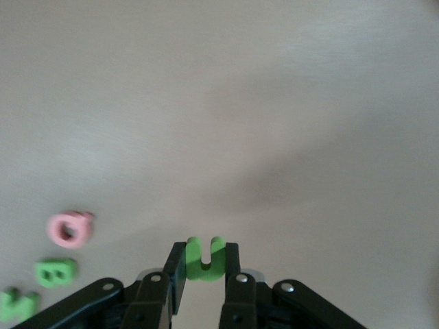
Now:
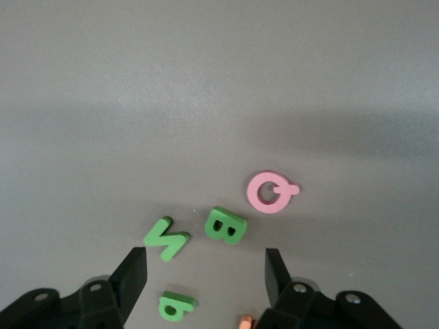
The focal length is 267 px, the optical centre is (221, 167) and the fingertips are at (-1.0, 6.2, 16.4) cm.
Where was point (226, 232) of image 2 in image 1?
[57, 277]
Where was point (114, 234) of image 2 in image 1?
out of view
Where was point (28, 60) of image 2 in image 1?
out of view
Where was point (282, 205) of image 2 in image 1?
[81, 235]
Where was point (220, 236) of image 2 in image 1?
[53, 283]
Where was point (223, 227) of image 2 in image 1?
[52, 275]
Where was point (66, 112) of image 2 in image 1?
out of view
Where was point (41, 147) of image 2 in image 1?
out of view
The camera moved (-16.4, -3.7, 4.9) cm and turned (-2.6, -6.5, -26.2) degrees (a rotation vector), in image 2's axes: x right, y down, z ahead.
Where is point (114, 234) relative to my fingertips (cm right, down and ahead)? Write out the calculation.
Same point in image 1: out of view, so can't triangulate
Depth by eye: about 24.7 cm
Right of the camera = (x - centre x) * depth / focal length = (114 - 221) * 24.7 / 267 = -9.9 cm
Down from the camera = (y - centre y) * depth / focal length = (234 - 167) * 24.7 / 267 = 6.2 cm
Offset = (right, down, depth) - fingertips = (-9.9, 6.2, 24.7) - (-1.0, 6.2, 16.4) = (-8.9, 0.0, 8.3) cm
Between the fingers? no
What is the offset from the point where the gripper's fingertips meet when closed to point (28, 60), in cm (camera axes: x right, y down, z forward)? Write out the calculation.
Same point in image 1: out of view, so can't triangulate
Depth by eye: about 22.9 cm
Right of the camera: about -16.8 cm
Down from the camera: about -9.3 cm
Offset = (right, down, depth) - fingertips = (-16.8, -9.3, 22.9) - (-1.0, 6.2, 16.4) = (-15.8, -15.5, 6.5) cm
Between the fingers? no
